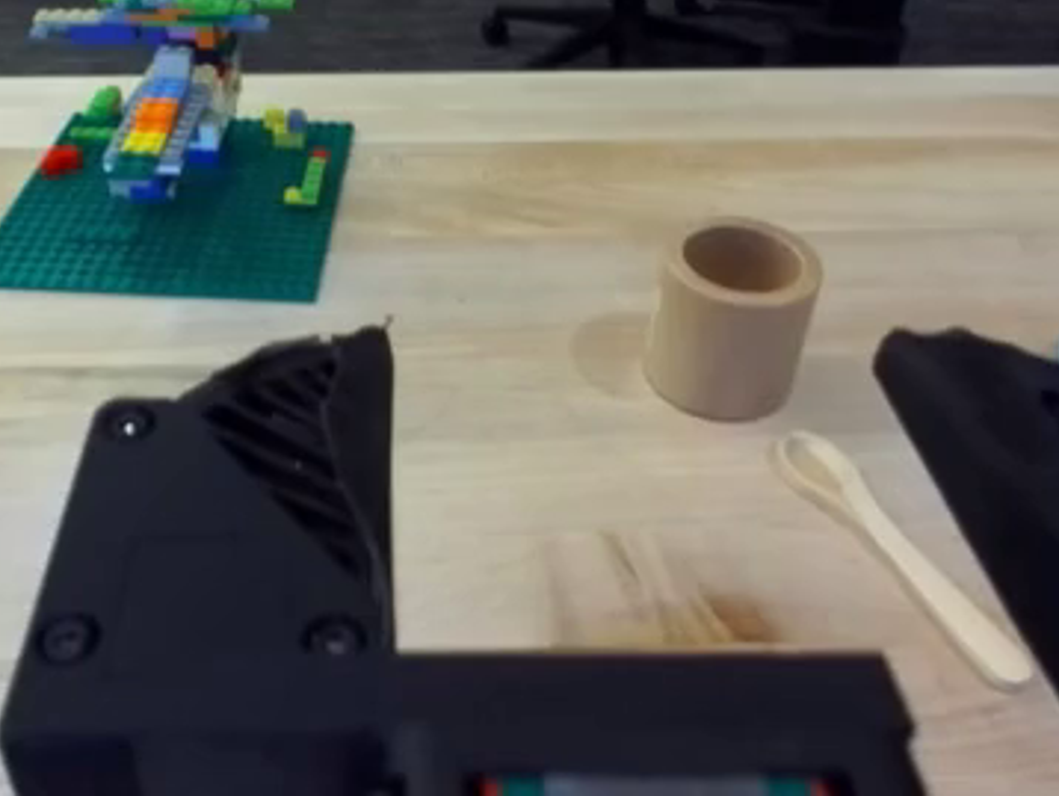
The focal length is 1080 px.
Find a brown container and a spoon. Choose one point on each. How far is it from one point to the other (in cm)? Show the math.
Brown container: at (741, 273), depth ≈ 42.8 cm
Spoon: at (811, 466), depth ≈ 39.4 cm
Offset across the image ≈ 7.2 cm
Depth offset = 42.8 - 39.4 = 3.4 cm
Total distance = sqrt(offset across the image^2 + depth offset^2) = sqrt(7.2^2 + 3.4^2) = 8.0 cm
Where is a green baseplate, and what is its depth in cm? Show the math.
Pixel: (220, 244)
Edges: (16, 198), (333, 213)
Span in the image = sqrt((333 - 16)^2 + (213 - 198)^2) = 317 px
Real span ≈ 15.8 cm
Distance from the camera = focal length * real span / span in the image = 1080 * 15.8 / 317 = 53.8 cm
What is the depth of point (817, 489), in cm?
38.0
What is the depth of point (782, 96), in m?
0.635
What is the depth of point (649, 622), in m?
0.342
